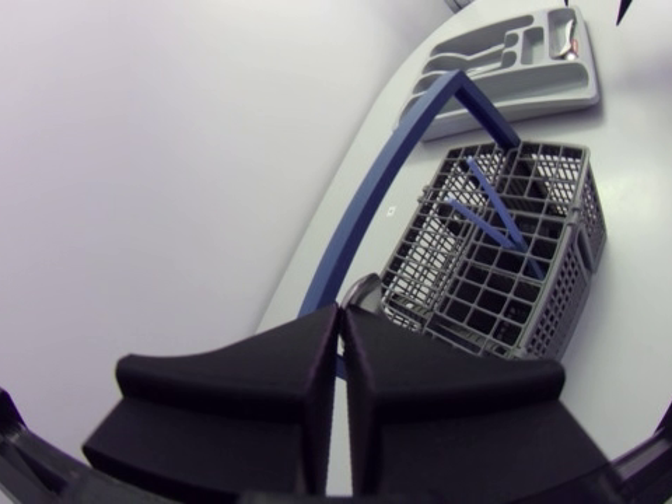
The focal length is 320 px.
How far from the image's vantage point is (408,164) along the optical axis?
1.786 feet

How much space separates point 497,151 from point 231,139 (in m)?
0.572

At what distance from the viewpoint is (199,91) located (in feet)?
1.914

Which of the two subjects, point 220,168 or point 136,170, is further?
point 220,168

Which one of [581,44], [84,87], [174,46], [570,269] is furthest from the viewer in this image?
[174,46]

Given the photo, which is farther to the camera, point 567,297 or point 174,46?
point 174,46

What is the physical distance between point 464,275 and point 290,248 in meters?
0.565

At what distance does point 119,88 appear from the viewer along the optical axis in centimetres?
48.2

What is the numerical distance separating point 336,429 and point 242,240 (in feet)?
1.462

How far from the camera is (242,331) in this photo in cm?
68.6

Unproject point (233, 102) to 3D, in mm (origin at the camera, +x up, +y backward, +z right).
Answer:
(330, -629, -233)

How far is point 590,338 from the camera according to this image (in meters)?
0.203

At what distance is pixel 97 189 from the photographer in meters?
0.490

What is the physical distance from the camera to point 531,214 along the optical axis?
0.187 m

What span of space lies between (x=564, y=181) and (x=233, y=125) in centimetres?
64.7

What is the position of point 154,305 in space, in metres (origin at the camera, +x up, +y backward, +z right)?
(-0.118, -0.577, -0.375)

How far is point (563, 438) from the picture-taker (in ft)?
0.101
